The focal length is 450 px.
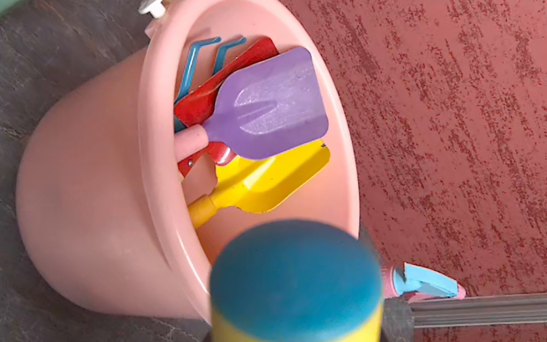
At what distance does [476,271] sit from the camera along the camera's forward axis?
850mm

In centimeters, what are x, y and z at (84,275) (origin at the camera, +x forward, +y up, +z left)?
(29.5, -5.6, 11.3)

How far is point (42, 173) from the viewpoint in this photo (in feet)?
0.98

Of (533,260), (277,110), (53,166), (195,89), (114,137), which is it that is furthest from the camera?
(533,260)

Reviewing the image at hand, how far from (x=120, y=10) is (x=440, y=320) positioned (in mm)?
792

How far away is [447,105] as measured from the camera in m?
0.65

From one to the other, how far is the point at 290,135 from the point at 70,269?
174mm

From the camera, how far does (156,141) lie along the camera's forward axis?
0.684ft

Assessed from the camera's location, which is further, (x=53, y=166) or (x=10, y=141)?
(x=10, y=141)

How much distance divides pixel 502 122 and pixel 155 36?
561 millimetres

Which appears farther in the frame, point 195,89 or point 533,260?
point 533,260

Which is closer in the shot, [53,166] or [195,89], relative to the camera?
[53,166]

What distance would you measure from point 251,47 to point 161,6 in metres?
0.11

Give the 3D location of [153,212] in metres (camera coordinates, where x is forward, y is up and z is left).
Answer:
(0.210, -0.015, 0.053)

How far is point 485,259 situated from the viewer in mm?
825

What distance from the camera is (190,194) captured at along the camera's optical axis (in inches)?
14.39

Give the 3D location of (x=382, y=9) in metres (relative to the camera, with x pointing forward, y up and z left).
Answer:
(0.578, 0.202, -0.146)

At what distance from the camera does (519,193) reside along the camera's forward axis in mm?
707

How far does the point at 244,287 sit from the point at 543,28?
59.8 centimetres

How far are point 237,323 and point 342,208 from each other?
310 mm

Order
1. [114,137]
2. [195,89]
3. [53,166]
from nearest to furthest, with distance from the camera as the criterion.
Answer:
[114,137] → [53,166] → [195,89]

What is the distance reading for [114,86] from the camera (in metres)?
0.28

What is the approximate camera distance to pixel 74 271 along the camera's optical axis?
0.983ft
